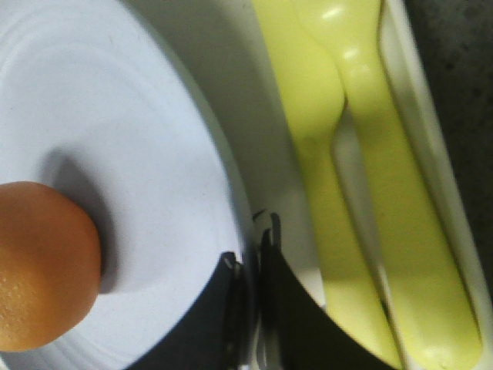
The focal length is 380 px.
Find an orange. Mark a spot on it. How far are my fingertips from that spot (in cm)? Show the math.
Where the fingertips would meet: pixel (253, 280), depth ≈ 11.7 cm
Orange: pixel (50, 253), depth ≈ 15.1 cm
Ahead = object depth − fingertip depth = 15.1 − 11.7 = 3.4 cm
Right of the fingertips ≈ -8.0 cm
Down from the fingertips ≈ -0.1 cm
Straight-line distance = √(ahead² + right² + down²) = √(3.4² + (-8.0)² + (-0.1)²) = 8.7 cm
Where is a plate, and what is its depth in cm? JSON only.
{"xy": [108, 123], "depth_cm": 15.9}
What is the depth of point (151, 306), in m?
0.169
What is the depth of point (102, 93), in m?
0.156
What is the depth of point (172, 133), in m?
0.144
